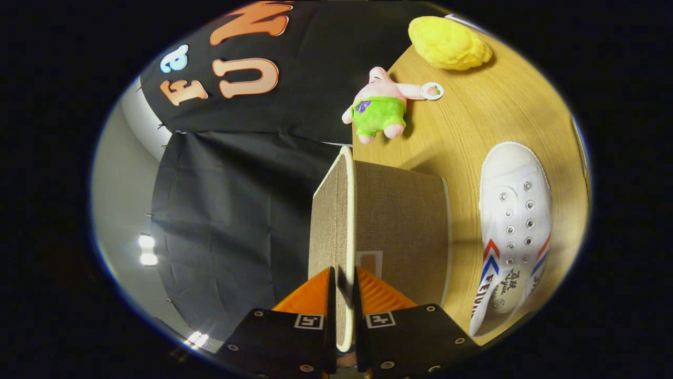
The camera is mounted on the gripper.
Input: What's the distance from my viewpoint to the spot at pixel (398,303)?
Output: 7.8 centimetres.
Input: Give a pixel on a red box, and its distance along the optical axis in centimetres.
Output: I can't answer that: there isn't a red box in the photo.
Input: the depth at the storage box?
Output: 19.3 centimetres.
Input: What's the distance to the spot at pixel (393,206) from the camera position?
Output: 19.4 centimetres.
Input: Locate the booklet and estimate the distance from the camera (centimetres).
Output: The camera can't see the booklet from here.
